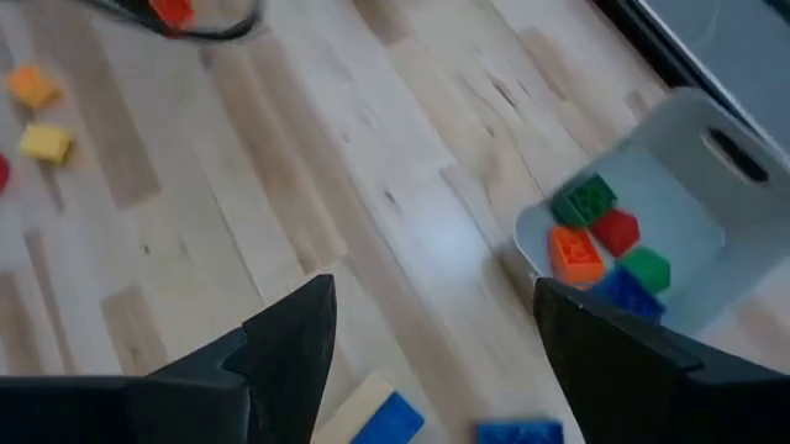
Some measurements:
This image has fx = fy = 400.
Laying a cloth over one half of the frame, right or left, which half leaves the red block at (615,228) covered?
1: right
2: left
-> 1
Which direction should a lid resting on the small blue block at (393,426) be shifted in the image to cover the red block at (615,228) instead, right or left?
1: right
2: left
-> 1
If you crop this photo a little at a time from the bottom edge, which of the small blue block at (393,426) or the red block at (615,228) gets cut off first?
1: the red block
2: the small blue block
-> 2
Once the picture is rotated 180 degrees, which would have the smaller top-origin y pixel value, the red block at (615,228) or the small blue block at (393,426)?
1: the small blue block
2: the red block
-> 1
